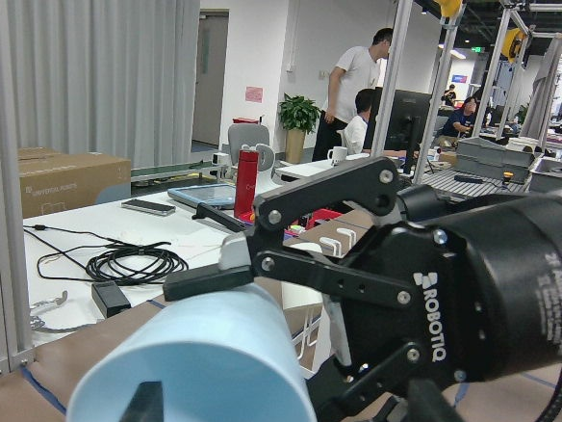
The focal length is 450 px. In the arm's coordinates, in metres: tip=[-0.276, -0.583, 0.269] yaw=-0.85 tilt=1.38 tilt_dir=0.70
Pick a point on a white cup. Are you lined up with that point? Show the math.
White cup: pixel (225, 337)
Where the gripper would land if lowered straight down: (291, 393)
Gap right in the image ≈ -0.024 m
Gap up in the image ≈ -0.021 m, ignoring height (the point only appears above the landing spot because of the viewpoint)
Image right, in the arm's axes = (cos(yaw), sin(yaw)) = (cos(-0.85), sin(-0.85)) = (0.660, -0.751)
Image up, in the arm's axes = (-sin(yaw), cos(yaw)) = (0.751, 0.660)
Move = gap right · image right + gap up · image up = -0.024 · (0.660, -0.751) + (-0.021) · (0.751, 0.660) = (-0.032, 0.004) m
Target = tip + move = (-0.276, -0.583) + (-0.032, 0.004) = (-0.308, -0.579) m
Distance to move = √((-0.032)² + 0.004²) = 0.032 m
Lined up (within 0.02 m)? 0.032 ≥ 0.02, so no
